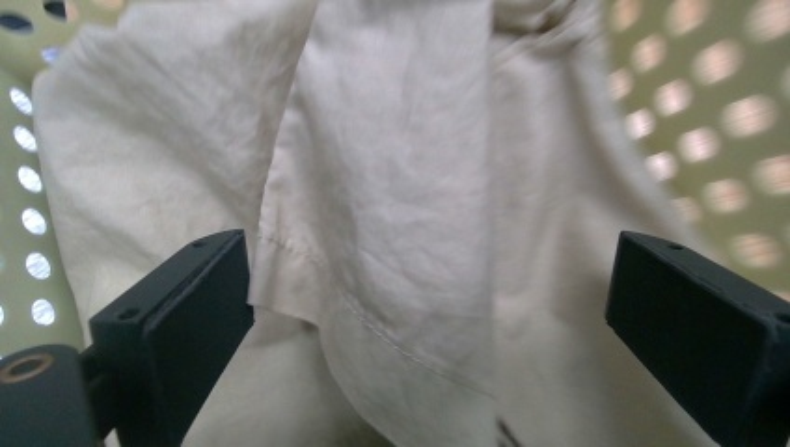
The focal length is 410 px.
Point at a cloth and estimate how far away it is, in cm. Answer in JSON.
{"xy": [420, 170], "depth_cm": 8.3}
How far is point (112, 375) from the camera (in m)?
0.061
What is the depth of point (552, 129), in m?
0.121
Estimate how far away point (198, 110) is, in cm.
11.1
